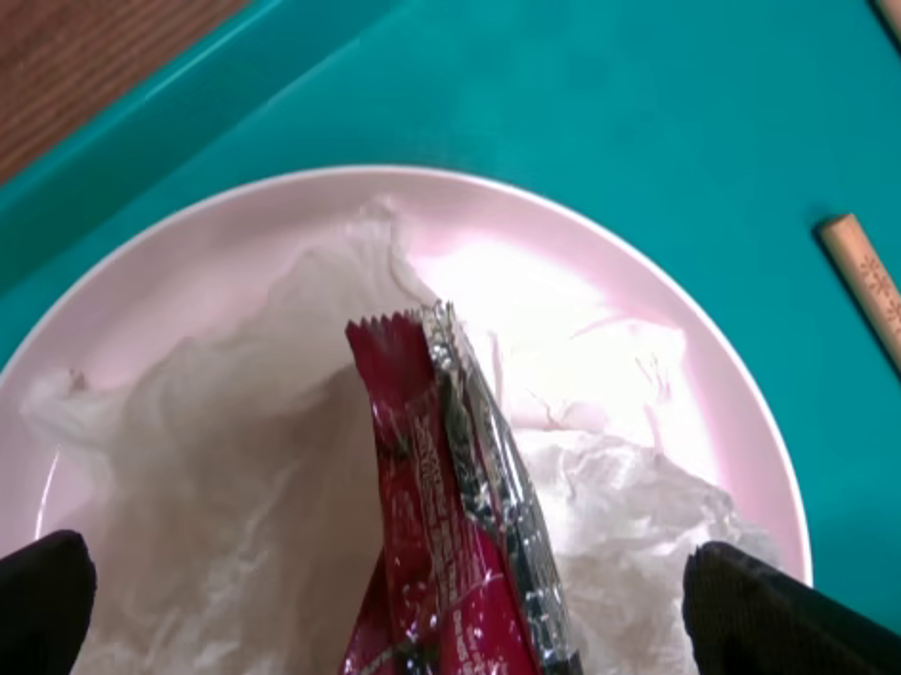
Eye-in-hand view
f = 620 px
[INFO] forward distance from the jaw tips along the tool axis to the teal tray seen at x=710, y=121 (cm): 9.2
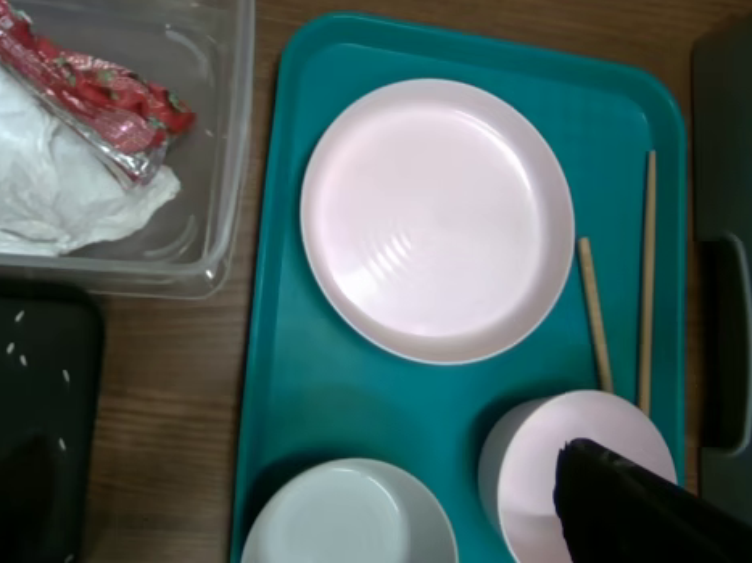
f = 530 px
[INFO] forward distance from the jaw tips along the tool axis to the teal tray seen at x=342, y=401 (cm): 19.4
